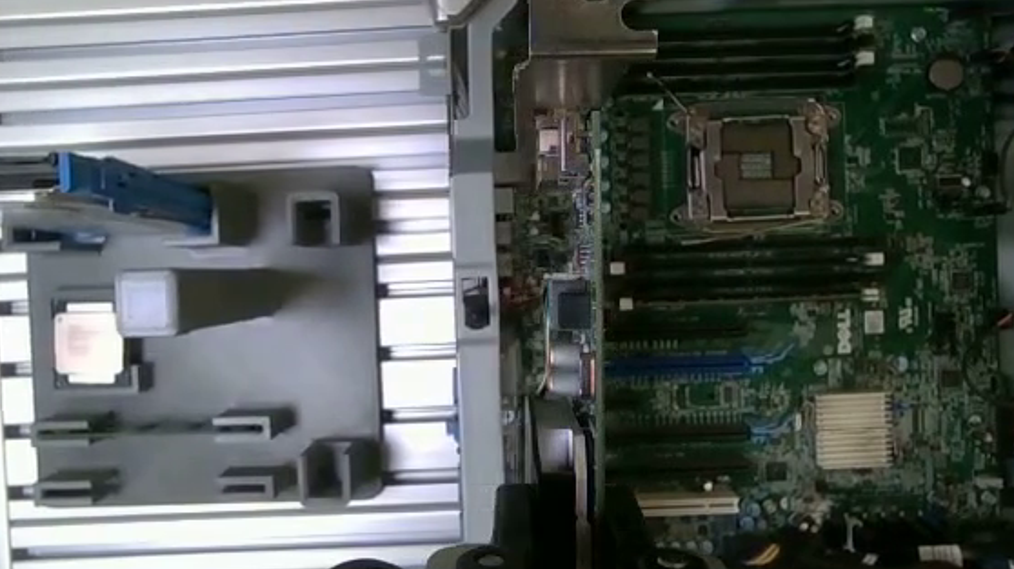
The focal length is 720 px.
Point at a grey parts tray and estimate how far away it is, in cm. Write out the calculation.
Pixel: (257, 408)
Edge pixels: (33, 348), (376, 336)
Size in the image = √((376 - 33)² + (348 - 336)²) = 343 px
Real size ≈ 21.4 cm
Distance from the camera = focal length · real size / size in the image = 720 · 21.4 / 343 = 44.9 cm
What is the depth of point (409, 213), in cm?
44.4
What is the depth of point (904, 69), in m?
0.417
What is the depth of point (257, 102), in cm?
44.3
